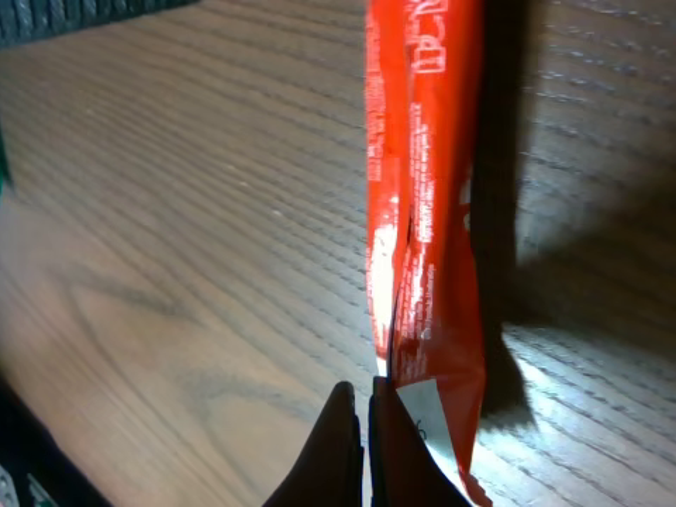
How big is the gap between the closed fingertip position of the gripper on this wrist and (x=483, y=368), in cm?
3.1

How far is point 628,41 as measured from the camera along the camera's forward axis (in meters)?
0.071

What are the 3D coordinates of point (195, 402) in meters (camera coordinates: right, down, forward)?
(-0.059, 0.061, 0.190)

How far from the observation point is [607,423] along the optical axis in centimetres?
9.3

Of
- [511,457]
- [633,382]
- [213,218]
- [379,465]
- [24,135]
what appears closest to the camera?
[379,465]

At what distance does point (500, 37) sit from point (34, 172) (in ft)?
0.684

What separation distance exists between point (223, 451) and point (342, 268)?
4.52 inches

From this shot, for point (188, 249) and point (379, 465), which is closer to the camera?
point (379, 465)

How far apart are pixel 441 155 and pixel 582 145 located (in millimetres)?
25

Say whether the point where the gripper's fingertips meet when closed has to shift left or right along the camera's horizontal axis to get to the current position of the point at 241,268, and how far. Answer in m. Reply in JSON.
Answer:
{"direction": "left", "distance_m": 0.033}

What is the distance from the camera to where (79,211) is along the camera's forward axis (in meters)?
0.195

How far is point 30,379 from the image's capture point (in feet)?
1.022

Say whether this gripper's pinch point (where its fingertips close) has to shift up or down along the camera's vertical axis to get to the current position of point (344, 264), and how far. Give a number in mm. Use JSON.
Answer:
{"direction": "up", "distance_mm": 32}

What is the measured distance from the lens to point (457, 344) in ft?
0.306

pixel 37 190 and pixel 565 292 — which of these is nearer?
pixel 565 292

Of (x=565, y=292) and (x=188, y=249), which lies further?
(x=188, y=249)

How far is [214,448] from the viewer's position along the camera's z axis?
0.194 meters

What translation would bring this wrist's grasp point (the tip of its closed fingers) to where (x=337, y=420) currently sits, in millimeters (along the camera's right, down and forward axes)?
(-3, -7, -20)

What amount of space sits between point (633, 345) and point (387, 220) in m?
0.053

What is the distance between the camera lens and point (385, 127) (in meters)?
0.090

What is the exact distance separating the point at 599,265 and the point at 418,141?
4.1cm

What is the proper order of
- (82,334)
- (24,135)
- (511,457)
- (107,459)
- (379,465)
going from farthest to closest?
(107,459) → (82,334) → (24,135) → (511,457) → (379,465)

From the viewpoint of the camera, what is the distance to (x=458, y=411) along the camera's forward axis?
0.095 m

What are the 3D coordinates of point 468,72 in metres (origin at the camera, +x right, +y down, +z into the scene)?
(0.022, -0.031, 0.078)

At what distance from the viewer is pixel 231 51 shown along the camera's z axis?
4.70 inches

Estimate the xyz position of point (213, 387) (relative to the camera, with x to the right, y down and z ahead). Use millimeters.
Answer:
(-48, 52, 178)
